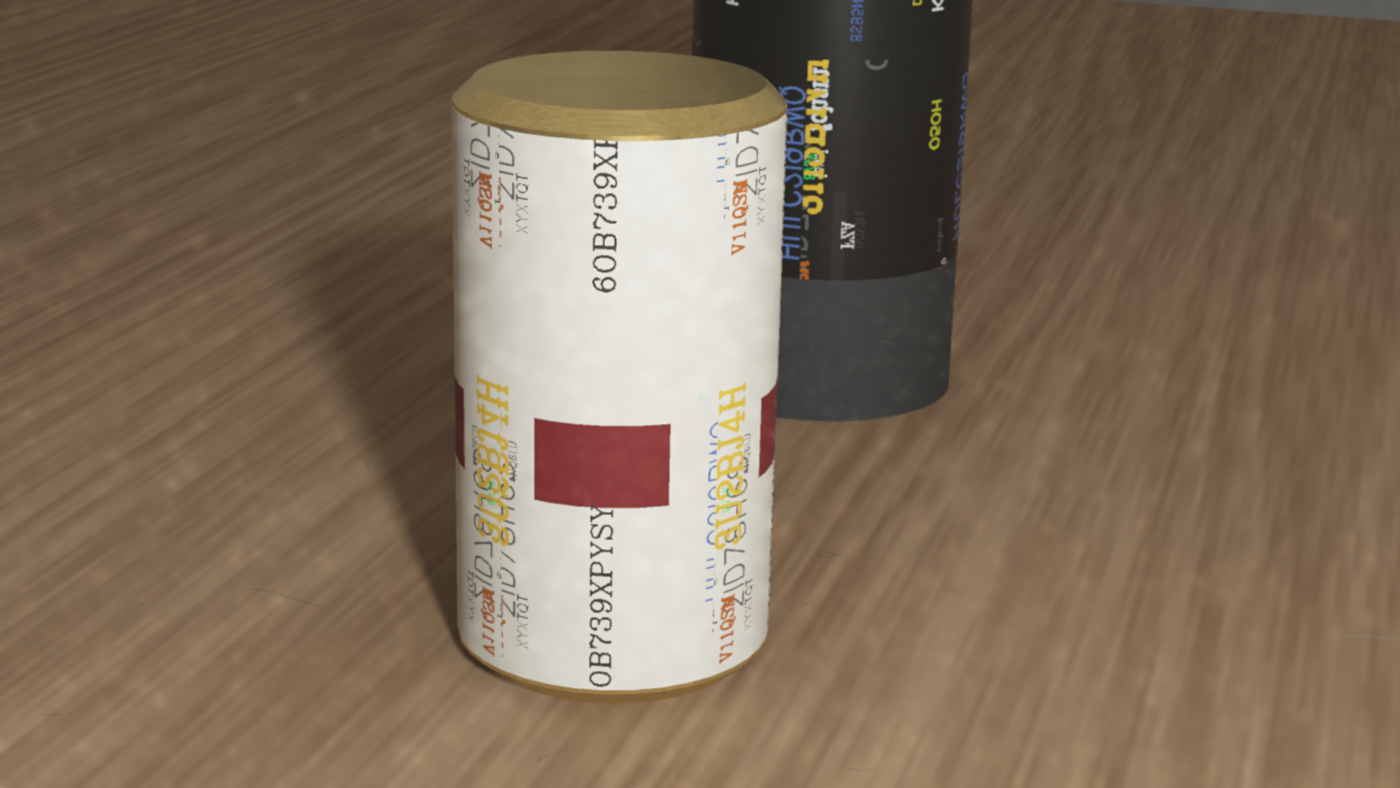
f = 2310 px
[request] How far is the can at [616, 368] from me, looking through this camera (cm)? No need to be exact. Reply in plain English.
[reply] Looks like 44 centimetres.
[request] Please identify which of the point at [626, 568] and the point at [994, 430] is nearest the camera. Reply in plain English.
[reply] Going with the point at [626, 568].
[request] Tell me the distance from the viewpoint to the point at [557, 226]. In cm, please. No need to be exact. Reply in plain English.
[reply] About 43 centimetres from the camera.
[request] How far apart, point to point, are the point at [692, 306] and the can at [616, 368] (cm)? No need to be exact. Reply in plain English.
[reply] Around 2 centimetres.
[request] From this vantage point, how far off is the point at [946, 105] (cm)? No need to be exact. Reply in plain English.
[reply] It's 62 centimetres away.
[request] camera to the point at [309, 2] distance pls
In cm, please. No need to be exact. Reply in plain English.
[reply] I'd estimate 124 centimetres.
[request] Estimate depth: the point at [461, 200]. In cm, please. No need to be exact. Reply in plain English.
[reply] The depth is 45 centimetres.
